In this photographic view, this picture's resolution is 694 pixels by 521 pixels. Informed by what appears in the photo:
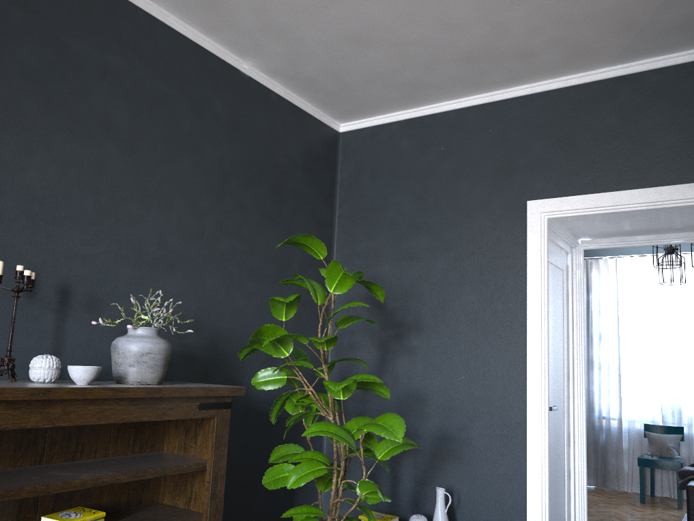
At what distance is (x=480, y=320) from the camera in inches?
141

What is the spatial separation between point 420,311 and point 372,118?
4.61ft

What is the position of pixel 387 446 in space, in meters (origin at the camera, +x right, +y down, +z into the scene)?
(0.18, 0.82, 2.67)

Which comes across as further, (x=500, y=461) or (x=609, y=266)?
(x=609, y=266)

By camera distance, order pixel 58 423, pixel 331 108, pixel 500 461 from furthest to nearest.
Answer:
pixel 331 108 > pixel 500 461 > pixel 58 423

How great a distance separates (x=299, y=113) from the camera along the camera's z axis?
399 centimetres

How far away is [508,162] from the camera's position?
3647 millimetres

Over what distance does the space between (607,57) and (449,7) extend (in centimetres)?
101

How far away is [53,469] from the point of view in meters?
2.28

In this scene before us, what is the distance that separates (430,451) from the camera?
142 inches

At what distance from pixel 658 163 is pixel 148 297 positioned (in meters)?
2.65

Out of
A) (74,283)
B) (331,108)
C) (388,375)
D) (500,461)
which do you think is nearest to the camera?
(74,283)

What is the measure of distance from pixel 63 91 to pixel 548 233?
275 cm

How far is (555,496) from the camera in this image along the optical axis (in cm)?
363

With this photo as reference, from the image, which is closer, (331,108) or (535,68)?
(535,68)

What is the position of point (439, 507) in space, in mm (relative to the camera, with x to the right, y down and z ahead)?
(498, 1327, 3230)

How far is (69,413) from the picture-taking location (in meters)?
2.06

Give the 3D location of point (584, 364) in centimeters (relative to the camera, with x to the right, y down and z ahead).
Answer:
(162, 71, 411)

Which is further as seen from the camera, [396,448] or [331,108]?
[331,108]

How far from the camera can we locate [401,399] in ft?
12.3

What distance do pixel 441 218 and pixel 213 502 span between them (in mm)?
2145

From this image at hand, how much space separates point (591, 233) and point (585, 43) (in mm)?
1321

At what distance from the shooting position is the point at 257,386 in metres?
2.97
